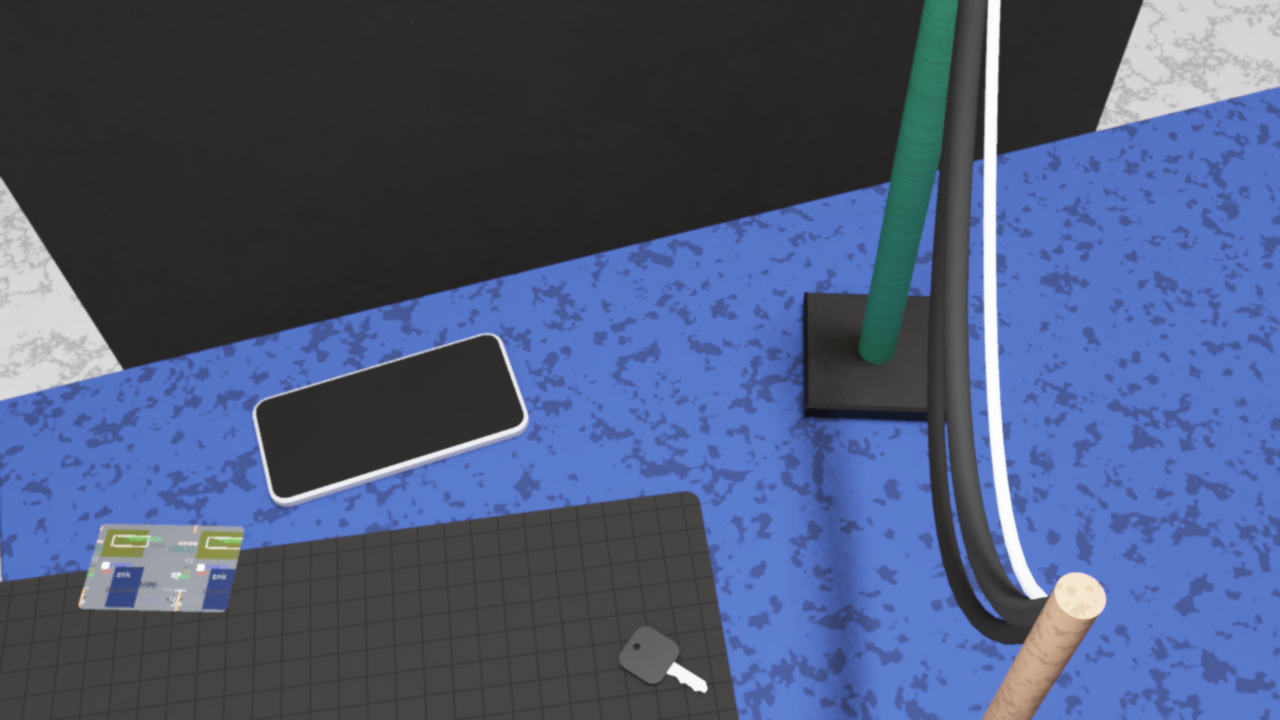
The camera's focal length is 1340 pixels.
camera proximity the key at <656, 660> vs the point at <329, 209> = The key at <656, 660>.
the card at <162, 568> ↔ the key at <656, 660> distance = 29.3 centimetres.
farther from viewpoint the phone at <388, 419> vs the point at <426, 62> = The point at <426, 62>.
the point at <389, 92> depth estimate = 105.4 centimetres.
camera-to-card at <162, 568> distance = 77.8 centimetres.
